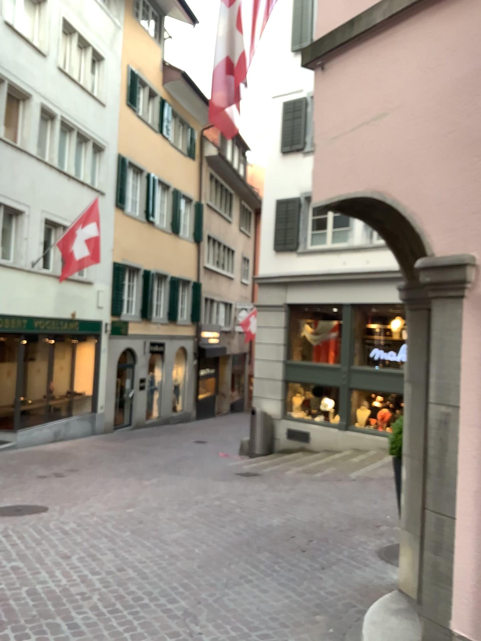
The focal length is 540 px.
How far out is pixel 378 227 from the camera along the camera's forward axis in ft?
11.6

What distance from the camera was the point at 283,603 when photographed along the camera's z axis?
391cm

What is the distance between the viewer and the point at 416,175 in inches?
111

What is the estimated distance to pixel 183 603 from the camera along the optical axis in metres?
3.84

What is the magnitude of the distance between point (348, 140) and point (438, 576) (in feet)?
7.85

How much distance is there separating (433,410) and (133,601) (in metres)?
2.58

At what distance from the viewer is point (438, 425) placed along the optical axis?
8.65ft

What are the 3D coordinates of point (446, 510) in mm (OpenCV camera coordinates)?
(954, 897, 2533)

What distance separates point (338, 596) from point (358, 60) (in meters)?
3.70

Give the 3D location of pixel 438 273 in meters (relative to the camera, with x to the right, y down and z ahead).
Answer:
(0.96, -0.22, 2.64)

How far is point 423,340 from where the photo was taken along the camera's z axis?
366 cm

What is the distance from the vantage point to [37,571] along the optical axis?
170 inches

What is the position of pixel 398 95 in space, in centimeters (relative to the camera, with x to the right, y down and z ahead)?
(85, -121, 293)

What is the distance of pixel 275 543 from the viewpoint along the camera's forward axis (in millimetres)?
4988

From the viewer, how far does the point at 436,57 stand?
2738 mm
